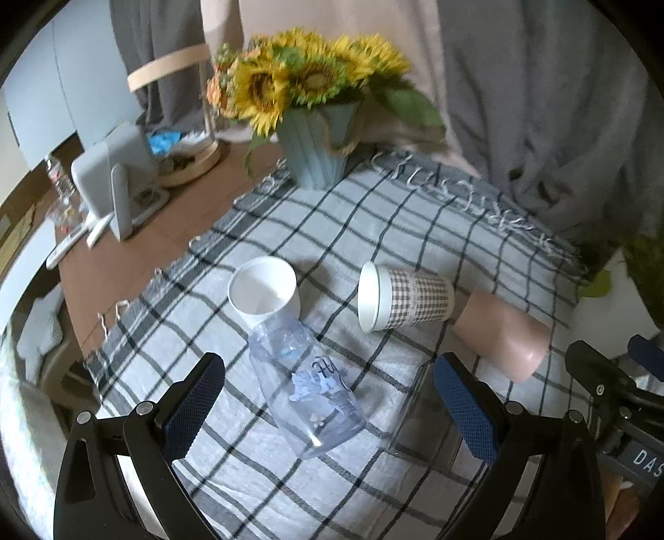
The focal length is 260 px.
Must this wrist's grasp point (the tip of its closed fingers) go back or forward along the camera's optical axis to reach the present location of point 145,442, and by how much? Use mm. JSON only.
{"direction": "back", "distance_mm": 84}

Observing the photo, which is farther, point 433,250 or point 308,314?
point 433,250

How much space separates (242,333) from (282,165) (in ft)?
1.112

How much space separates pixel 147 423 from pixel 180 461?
22.0cm

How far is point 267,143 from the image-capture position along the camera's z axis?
21.52 inches

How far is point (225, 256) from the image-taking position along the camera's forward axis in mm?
334

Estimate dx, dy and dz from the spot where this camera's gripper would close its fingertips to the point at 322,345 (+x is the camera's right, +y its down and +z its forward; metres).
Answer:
(-0.006, 0.033, 0.136)

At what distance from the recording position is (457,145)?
1.265ft

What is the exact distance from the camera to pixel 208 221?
1.270ft

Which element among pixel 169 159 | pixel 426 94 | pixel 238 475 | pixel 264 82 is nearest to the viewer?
pixel 238 475

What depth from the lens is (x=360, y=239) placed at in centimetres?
35.2

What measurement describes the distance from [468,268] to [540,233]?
0.190m

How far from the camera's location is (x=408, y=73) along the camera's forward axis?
11.20 inches

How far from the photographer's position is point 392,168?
0.432 meters

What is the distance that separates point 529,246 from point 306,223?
0.387 metres

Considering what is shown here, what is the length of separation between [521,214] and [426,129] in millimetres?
224

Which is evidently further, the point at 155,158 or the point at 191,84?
the point at 191,84

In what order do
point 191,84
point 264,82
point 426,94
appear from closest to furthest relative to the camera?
point 264,82 < point 426,94 < point 191,84

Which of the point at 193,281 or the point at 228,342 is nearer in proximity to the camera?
the point at 228,342

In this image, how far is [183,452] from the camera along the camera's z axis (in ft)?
0.203

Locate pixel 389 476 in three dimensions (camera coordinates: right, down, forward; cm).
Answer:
(5.8, 18.5, 18.6)

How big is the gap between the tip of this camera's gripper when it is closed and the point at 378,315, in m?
0.110

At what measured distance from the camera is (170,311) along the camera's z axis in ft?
0.938

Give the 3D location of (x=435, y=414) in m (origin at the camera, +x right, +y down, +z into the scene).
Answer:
(0.108, 0.134, 0.218)

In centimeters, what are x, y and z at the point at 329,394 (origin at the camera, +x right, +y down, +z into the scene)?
(0.1, 8.4, 17.7)

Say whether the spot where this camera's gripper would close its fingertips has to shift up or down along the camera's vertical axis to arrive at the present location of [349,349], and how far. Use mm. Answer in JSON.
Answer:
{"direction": "down", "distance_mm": 36}

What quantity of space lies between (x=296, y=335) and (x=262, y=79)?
11.24 inches
